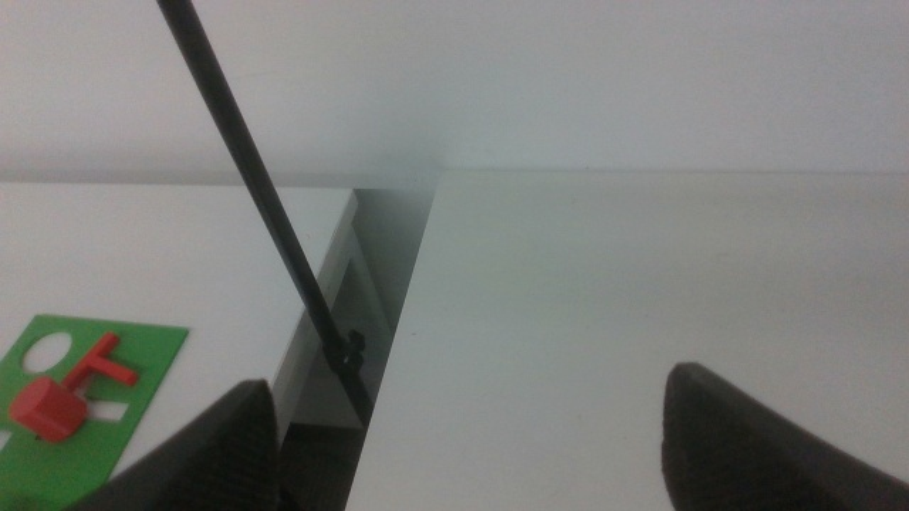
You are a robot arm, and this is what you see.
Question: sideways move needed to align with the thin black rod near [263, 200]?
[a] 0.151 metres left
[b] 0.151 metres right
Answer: a

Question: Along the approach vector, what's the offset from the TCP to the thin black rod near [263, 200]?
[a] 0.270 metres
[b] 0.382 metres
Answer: b

